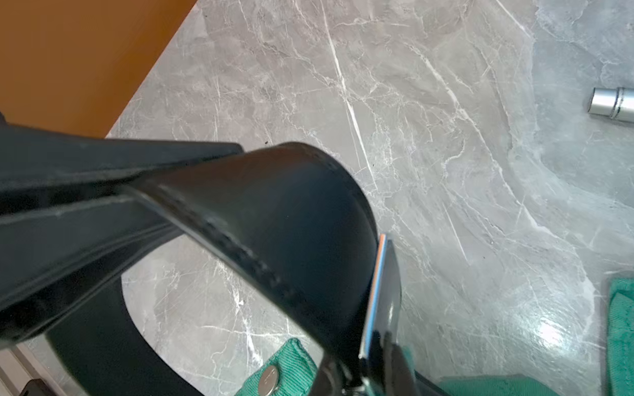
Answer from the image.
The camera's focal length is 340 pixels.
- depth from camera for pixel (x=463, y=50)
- About 0.418 m.
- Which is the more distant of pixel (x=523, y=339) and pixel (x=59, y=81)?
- Pixel (x=59, y=81) is the more distant one.
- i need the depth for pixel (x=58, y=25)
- About 0.564 m from the camera.
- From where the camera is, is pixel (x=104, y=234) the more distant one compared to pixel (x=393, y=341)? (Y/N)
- N
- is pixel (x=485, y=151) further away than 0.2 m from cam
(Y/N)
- Y
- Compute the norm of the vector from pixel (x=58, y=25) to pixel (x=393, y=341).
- 0.681 m
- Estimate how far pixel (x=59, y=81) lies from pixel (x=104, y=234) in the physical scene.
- roughly 0.644 m
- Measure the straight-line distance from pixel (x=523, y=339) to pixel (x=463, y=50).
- ~0.323 m
